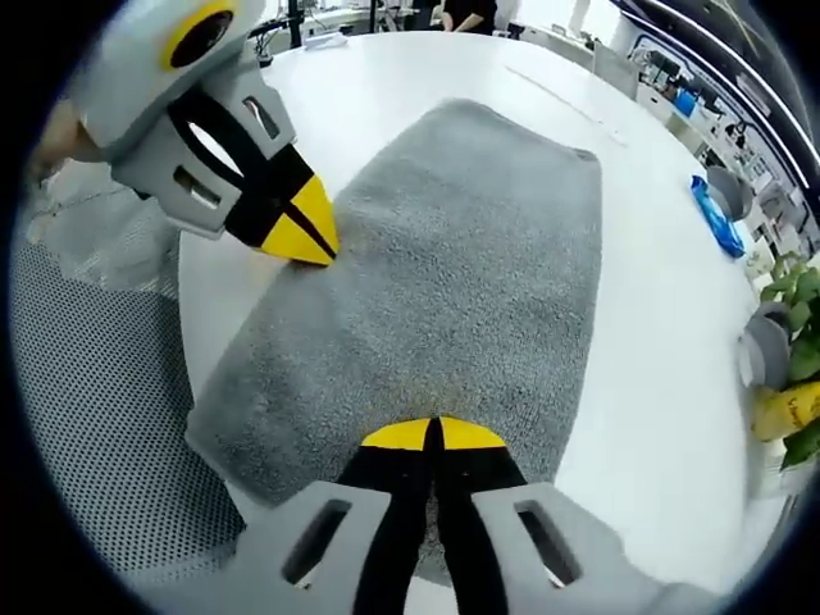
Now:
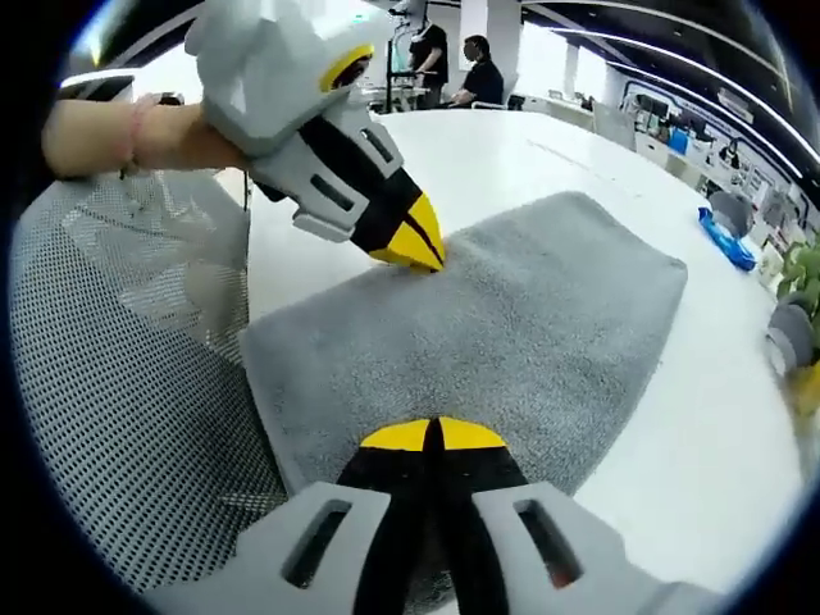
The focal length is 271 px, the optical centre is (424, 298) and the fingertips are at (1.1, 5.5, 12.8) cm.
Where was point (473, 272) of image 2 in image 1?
[379, 242]
